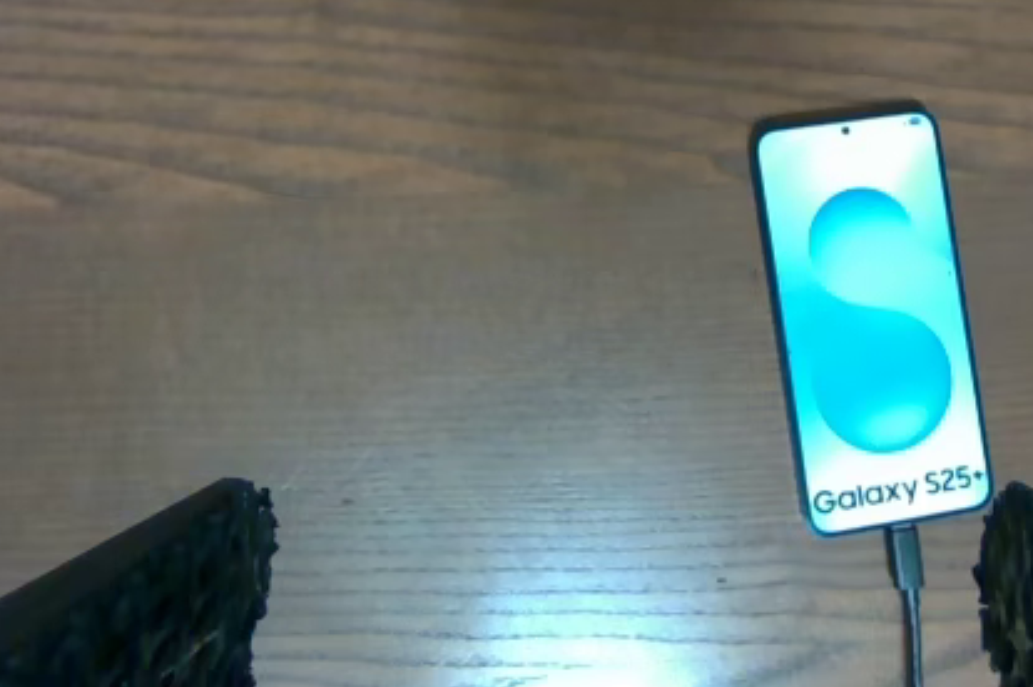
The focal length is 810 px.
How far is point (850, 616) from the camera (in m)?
0.312
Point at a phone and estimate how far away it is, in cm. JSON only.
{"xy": [845, 165], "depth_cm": 31.2}
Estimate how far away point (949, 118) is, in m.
0.328
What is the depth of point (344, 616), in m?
0.292
